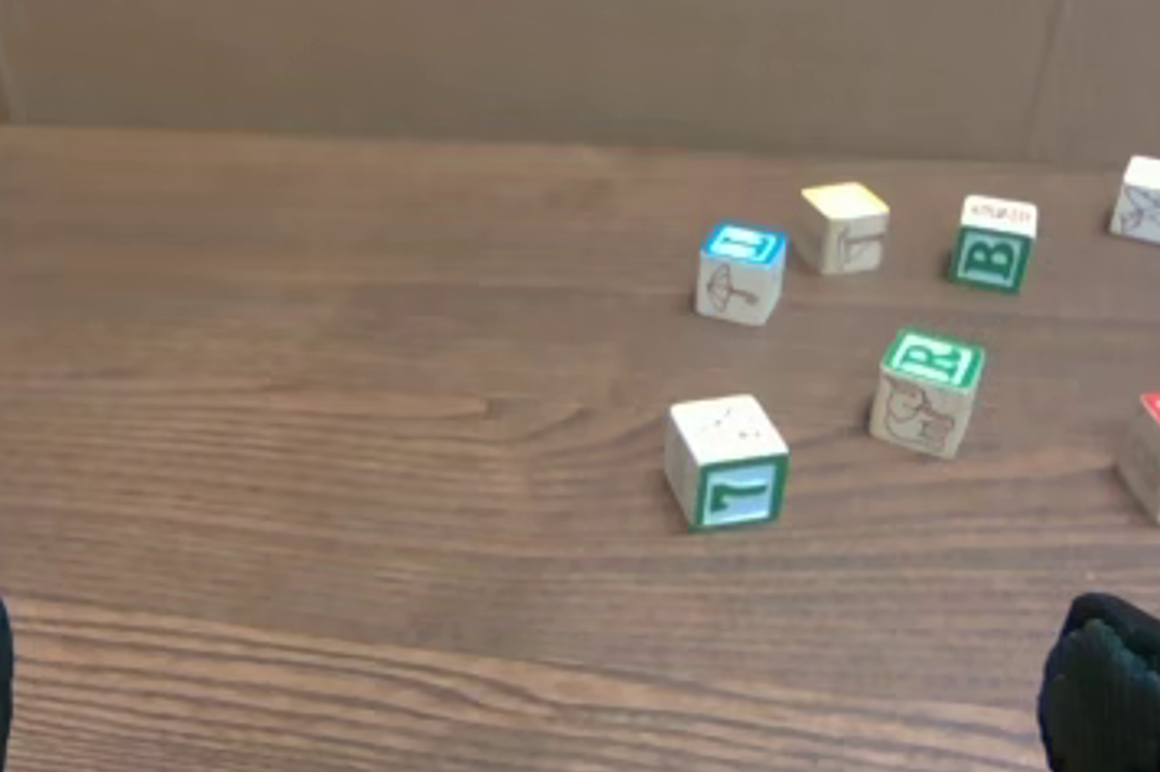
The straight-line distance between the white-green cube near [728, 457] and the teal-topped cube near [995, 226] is 20.9 centimeters.
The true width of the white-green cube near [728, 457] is 3.9 centimeters.
